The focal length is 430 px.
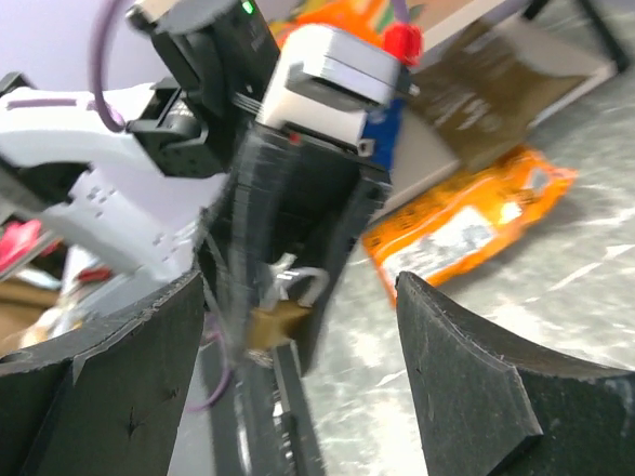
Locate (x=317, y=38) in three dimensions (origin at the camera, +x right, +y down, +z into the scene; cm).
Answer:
(0.0, -8.8, 18.5)

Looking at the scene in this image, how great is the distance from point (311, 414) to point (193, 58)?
1.519ft

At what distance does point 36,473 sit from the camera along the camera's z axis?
65 millimetres

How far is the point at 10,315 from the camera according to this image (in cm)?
219.5

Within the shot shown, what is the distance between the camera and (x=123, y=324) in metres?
0.10

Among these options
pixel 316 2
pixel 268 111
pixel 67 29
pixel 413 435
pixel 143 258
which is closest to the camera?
pixel 268 111

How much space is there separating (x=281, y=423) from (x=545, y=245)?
41.1 cm

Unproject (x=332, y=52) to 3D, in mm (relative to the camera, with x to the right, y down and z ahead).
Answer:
(6, -79, 179)

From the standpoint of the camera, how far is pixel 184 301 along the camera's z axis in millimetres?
123

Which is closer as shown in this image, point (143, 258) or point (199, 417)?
point (143, 258)

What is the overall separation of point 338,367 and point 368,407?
71mm

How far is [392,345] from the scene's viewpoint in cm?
55.5

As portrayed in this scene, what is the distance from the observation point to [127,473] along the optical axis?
0.293 feet

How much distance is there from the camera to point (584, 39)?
66.3 centimetres

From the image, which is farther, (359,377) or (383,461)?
(359,377)

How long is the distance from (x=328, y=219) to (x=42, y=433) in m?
0.20

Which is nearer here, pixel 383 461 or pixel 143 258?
pixel 383 461

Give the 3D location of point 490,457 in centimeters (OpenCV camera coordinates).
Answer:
(2.8, 3.6, 7.0)

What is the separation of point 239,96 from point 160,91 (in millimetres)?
109

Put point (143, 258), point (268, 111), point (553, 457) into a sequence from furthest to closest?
point (143, 258), point (268, 111), point (553, 457)

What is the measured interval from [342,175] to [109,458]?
186 millimetres

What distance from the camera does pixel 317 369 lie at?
0.59 m

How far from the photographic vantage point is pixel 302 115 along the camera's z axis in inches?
8.83
